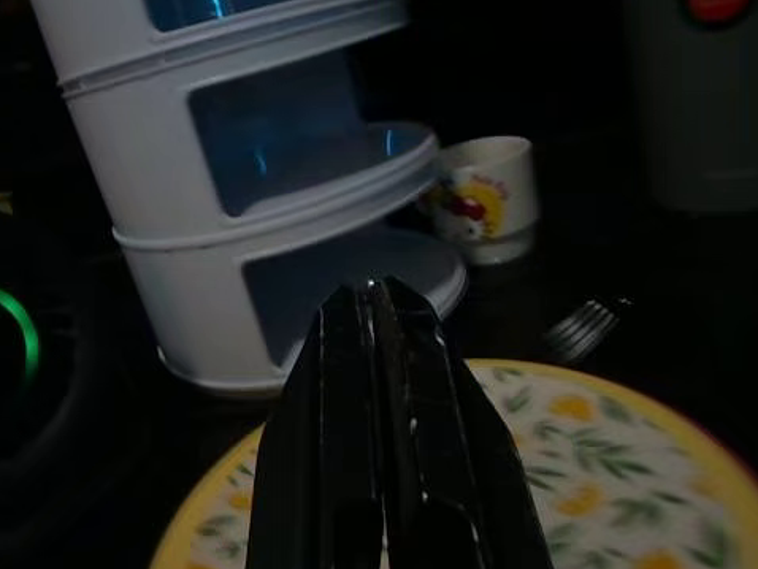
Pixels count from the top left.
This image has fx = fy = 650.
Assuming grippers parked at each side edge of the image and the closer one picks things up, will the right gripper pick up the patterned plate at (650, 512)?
Yes
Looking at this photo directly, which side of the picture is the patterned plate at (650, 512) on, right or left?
Right
